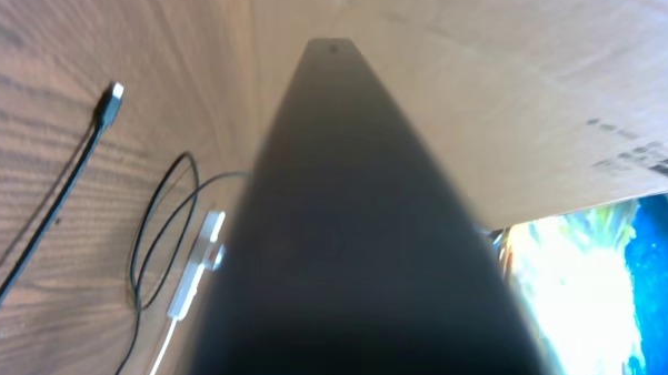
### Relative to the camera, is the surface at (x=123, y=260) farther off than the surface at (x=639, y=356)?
No

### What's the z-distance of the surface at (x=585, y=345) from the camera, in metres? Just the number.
1.211

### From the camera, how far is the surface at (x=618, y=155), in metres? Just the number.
0.583

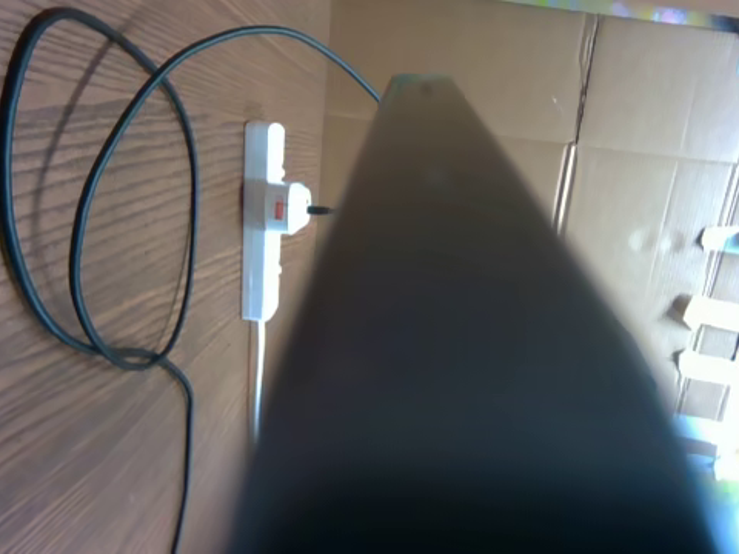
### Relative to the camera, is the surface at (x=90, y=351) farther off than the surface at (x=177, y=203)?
No

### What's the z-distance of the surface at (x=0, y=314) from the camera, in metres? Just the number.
0.226

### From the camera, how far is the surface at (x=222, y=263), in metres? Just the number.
0.472

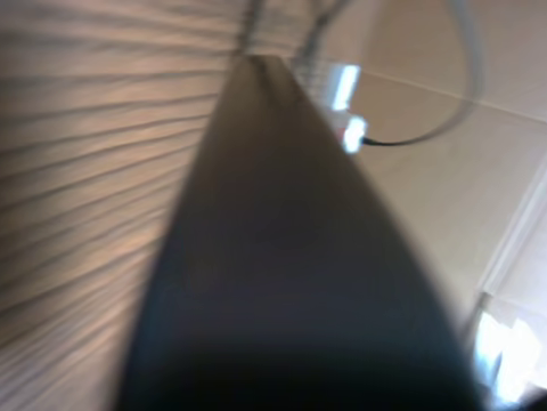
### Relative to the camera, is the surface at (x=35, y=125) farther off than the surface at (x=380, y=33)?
No

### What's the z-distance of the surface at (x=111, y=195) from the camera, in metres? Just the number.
0.123

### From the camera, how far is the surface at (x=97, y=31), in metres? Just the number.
0.094

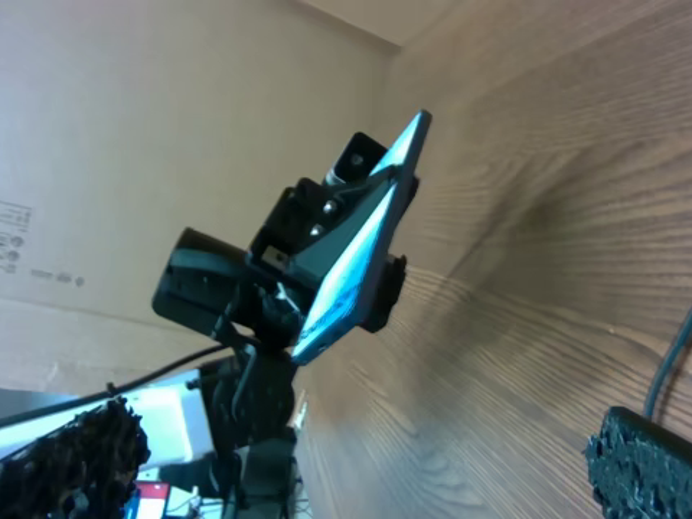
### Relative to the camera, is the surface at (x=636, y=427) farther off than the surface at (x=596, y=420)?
No

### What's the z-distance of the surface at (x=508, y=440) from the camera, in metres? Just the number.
0.346

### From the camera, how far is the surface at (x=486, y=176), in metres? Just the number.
0.465

